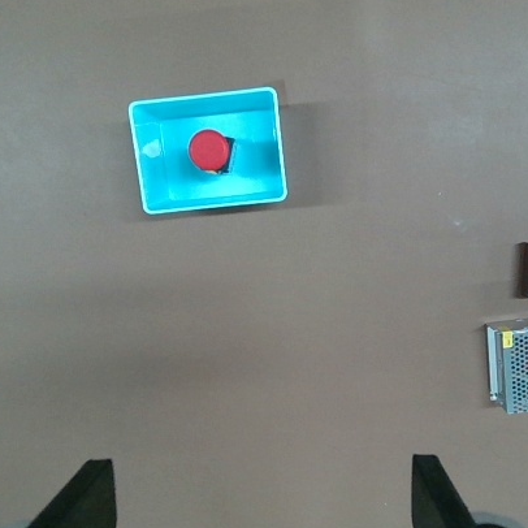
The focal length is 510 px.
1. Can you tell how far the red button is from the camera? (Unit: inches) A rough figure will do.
19
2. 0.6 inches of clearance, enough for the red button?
No.
